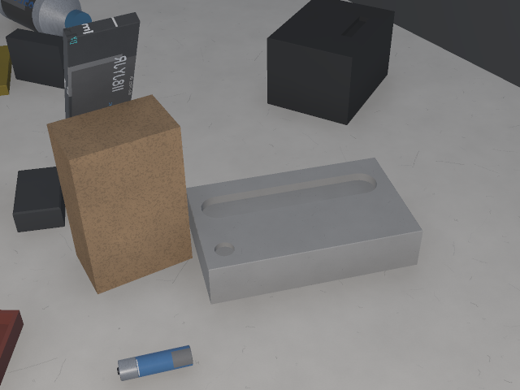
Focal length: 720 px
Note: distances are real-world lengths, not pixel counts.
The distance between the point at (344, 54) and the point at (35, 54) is 34.0 cm.
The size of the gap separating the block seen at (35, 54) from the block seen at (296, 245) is 27.2 cm.
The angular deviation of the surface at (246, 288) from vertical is 0°.
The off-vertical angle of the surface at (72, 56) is 27°.
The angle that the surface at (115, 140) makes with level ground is 1°.
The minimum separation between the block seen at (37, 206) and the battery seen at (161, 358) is 16.6 cm.
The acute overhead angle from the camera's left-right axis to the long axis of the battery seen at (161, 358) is 15°.
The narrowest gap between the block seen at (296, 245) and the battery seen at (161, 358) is 4.9 cm.
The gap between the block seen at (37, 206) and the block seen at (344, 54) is 23.3 cm.
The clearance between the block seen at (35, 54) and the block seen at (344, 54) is 22.1 cm.
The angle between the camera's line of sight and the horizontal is 39°.
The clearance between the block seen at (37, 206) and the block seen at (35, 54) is 17.6 cm.
